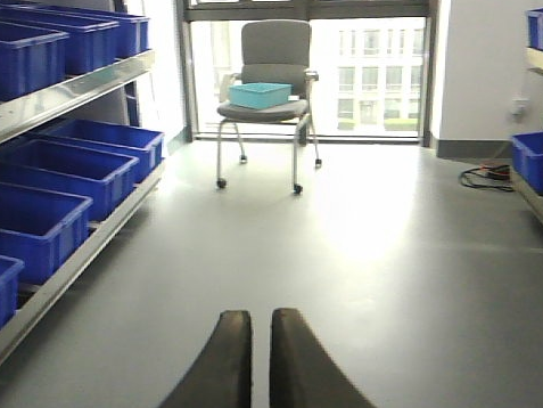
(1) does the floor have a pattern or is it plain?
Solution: Plain, smooth grey
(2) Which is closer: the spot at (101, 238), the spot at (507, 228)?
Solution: spot at (101, 238)
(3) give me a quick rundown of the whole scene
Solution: It's an indoor room with a smooth grey floor, and a grey chair on casters by a large window with a teal bin on its seat. Shelves on the left hold rows of blue bins, and part of another shelf shows at the right edge. Dark gripper fingers poke in at the bottom.
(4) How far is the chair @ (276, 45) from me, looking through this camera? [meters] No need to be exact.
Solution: 3.2
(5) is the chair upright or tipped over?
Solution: Upright
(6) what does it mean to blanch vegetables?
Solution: Boil briefly, then chill in ice water
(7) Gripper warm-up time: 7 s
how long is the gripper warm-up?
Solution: 7 s
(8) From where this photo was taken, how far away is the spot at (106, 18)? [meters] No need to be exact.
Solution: 2.1
